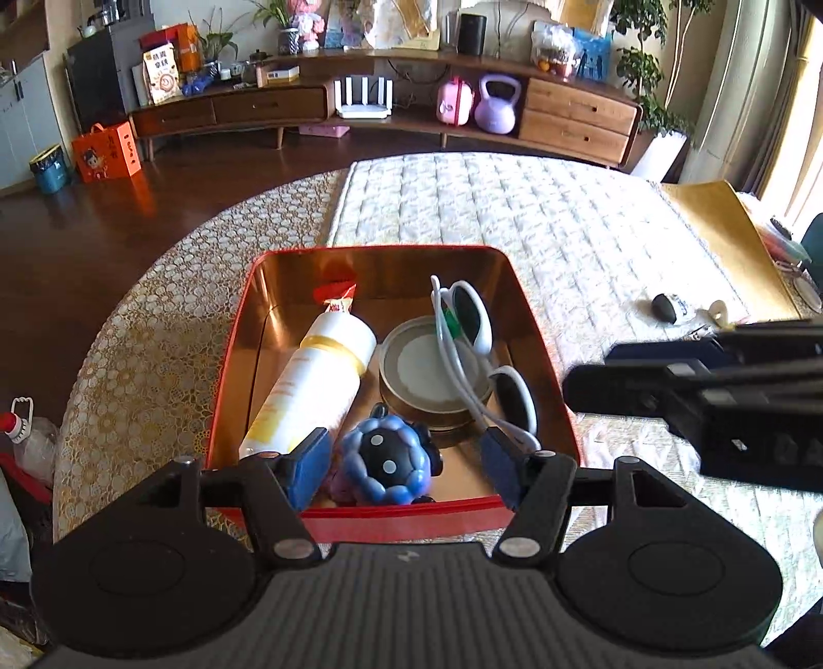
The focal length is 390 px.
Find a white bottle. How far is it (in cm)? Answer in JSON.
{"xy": [309, 381], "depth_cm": 20.2}
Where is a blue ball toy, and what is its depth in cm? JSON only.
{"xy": [386, 463], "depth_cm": 17.2}
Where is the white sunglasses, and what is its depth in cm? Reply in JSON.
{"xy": [484, 355], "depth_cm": 21.9}
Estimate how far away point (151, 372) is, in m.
0.26
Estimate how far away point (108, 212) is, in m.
1.32
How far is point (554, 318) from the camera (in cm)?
31.4
